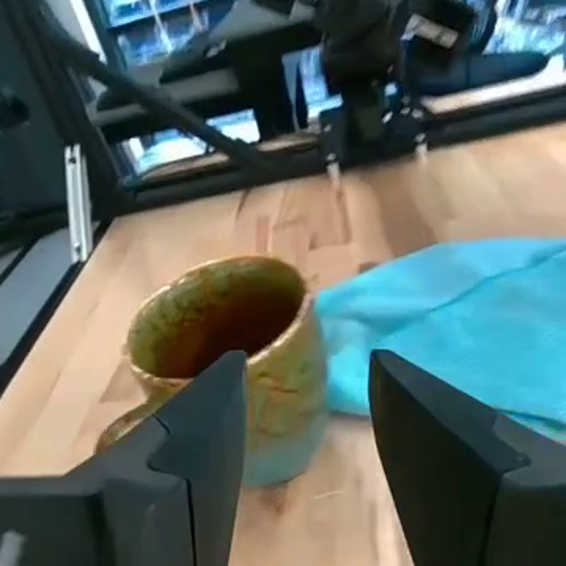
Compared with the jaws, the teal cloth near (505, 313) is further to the right in the image.
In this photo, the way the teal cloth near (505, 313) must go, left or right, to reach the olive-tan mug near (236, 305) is left.
